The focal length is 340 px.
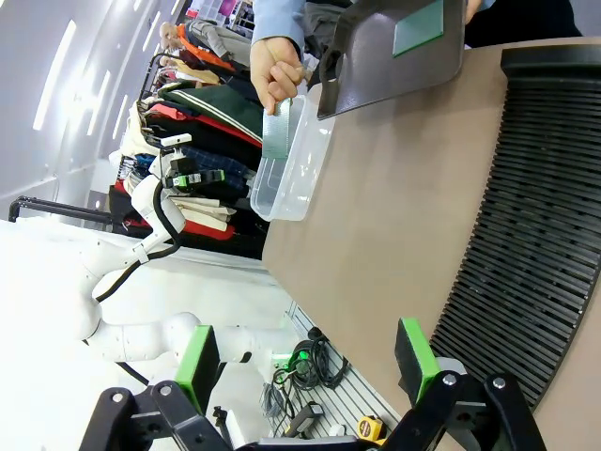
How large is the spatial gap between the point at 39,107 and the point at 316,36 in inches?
102.05

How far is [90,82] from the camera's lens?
3.704m

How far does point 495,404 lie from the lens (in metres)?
0.079

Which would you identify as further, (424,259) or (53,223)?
(53,223)

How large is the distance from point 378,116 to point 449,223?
31.3 centimetres

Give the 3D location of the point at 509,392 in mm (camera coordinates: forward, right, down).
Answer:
(82, 64, 49)

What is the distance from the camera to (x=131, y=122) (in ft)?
5.943

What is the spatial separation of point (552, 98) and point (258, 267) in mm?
2210

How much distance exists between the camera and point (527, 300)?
0.311 metres

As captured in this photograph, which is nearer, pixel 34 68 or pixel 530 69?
pixel 530 69

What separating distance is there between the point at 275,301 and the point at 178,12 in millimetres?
8225

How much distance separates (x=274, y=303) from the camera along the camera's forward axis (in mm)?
2253

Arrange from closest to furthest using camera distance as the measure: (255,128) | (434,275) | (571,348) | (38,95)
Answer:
(571,348)
(434,275)
(255,128)
(38,95)

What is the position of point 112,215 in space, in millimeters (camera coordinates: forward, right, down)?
(2016, -1254, -112)

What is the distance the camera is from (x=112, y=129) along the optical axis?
5900 mm

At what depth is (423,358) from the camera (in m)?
0.106

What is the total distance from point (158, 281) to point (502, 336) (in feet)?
6.306

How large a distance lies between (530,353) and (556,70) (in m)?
0.329

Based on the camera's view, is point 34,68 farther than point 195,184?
Yes

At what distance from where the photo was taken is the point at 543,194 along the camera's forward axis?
0.315 meters

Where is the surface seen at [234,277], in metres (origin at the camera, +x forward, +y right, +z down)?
(2.146, -0.429, 0.291)

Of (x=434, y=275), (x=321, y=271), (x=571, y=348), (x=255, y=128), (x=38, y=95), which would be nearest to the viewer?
(x=571, y=348)

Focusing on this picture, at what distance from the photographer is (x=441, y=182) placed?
49.0cm
